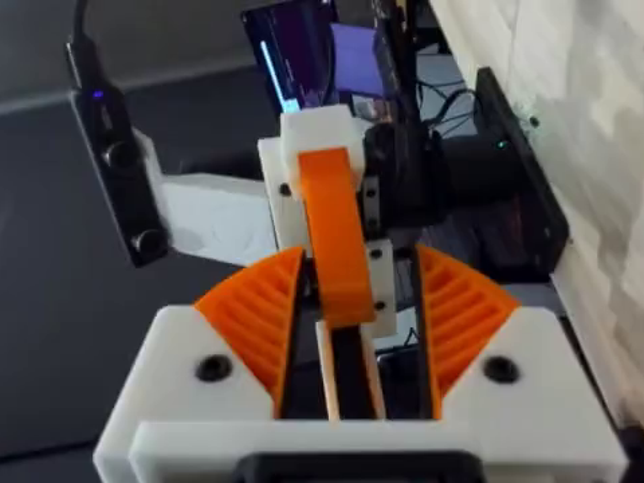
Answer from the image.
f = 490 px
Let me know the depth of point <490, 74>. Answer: It's roughly 44.8 centimeters from the lens.
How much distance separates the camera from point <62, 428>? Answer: 251.0 centimeters, roughly.
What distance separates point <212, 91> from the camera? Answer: It's roughly 367.3 centimeters from the lens.
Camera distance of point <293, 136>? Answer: 21.4 centimeters.
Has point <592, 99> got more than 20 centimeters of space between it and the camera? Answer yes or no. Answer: yes
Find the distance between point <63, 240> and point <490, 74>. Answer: Best guess: 302.9 centimeters.
